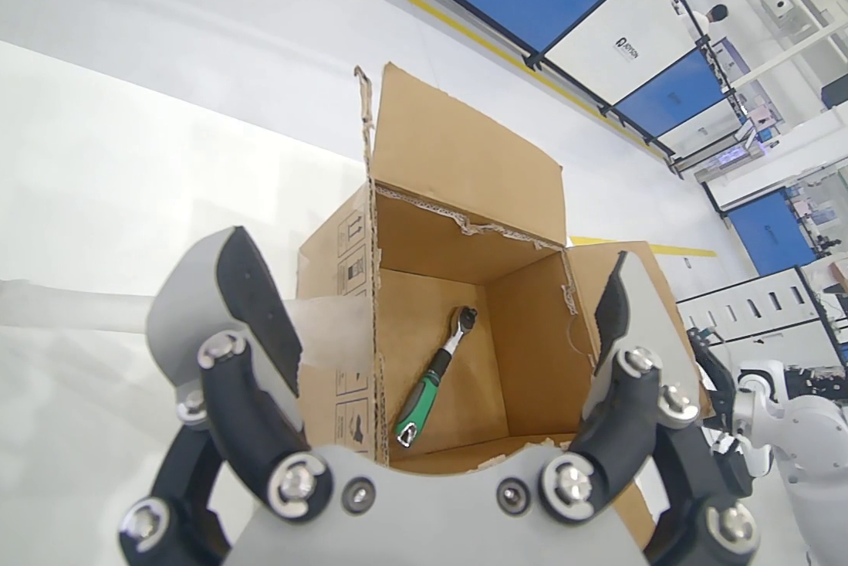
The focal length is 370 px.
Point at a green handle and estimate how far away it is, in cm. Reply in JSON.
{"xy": [418, 396], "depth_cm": 41.5}
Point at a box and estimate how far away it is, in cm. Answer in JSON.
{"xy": [467, 176], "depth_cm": 40.3}
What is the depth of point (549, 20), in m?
2.71
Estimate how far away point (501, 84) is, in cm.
255.8
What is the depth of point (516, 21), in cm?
267.2
